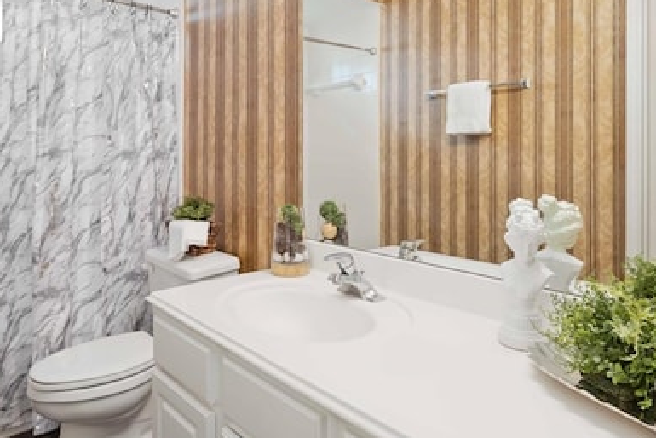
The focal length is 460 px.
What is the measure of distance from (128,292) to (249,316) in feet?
3.72

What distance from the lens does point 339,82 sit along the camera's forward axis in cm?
149

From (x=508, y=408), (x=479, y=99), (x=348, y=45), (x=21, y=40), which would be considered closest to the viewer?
(x=508, y=408)

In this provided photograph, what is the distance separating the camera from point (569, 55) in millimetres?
980

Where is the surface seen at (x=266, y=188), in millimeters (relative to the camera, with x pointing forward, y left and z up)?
(1776, 240, 126)

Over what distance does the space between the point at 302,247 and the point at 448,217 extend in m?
0.52

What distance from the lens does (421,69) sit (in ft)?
4.11

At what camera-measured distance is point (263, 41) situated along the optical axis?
171cm

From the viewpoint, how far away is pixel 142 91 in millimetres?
2092

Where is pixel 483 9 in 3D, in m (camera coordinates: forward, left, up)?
(1.10, -0.38, 0.52)

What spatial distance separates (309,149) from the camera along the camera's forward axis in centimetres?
160

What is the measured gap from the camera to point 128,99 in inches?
81.3

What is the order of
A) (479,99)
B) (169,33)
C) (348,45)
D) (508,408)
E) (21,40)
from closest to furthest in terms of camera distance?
(508,408) < (479,99) < (348,45) < (21,40) < (169,33)

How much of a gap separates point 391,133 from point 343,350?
67 cm

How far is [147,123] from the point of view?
2118mm

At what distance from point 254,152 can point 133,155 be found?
2.21 feet

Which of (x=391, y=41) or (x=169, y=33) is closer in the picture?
(x=391, y=41)

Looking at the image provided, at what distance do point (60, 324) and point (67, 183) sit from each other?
594 millimetres

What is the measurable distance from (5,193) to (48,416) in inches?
34.9

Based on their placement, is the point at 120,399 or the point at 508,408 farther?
the point at 120,399

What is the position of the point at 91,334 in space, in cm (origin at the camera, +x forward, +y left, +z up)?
(207, 105, -50)

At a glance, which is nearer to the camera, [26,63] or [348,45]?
[348,45]

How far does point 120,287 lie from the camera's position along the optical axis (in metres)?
2.13
